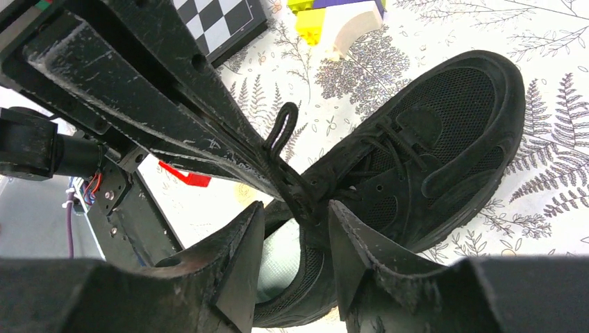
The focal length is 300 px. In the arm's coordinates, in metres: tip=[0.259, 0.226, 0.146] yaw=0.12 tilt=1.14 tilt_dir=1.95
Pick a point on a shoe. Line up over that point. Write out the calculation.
Shoe: pixel (414, 169)
Spot straight below the gripper: (373, 216)
Gap right in the picture ≈ 0.047 m
Gap up in the picture ≈ 0.026 m
Picture right, in the arm's axes = (cos(yaw), sin(yaw)) = (cos(0.12), sin(0.12)) = (0.993, 0.120)
Picture up, in the arm's axes = (-sin(yaw), cos(yaw)) = (-0.120, 0.993)
Move = gap right * picture right + gap up * picture up = 0.047 * (0.993, 0.120) + 0.026 * (-0.120, 0.993) = (0.044, 0.031) m
Goal = tip + move = (0.259, 0.226) + (0.044, 0.031) = (0.303, 0.257) m
Length of the move = sqrt(0.044^2 + 0.031^2) = 0.054 m
Lined up before moving (within 0.02 m)? 0.054 >= 0.02, so no
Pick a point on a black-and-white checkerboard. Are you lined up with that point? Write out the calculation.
Black-and-white checkerboard: pixel (215, 19)
Spot straight below the gripper: (373, 216)
Gap right in the picture ≈ -0.182 m
Gap up in the picture ≈ 0.253 m
Picture right, in the arm's axes = (cos(yaw), sin(yaw)) = (cos(0.12), sin(0.12)) = (0.993, 0.120)
Picture up, in the arm's axes = (-sin(yaw), cos(yaw)) = (-0.120, 0.993)
Move = gap right * picture right + gap up * picture up = -0.182 * (0.993, 0.120) + 0.253 * (-0.120, 0.993) = (-0.211, 0.229) m
Goal = tip + move = (0.259, 0.226) + (-0.211, 0.229) = (0.048, 0.455) m
Length of the move = sqrt((-0.211)^2 + 0.229^2) = 0.311 m
Lined up (within 0.02 m)? 0.311 >= 0.02, so no
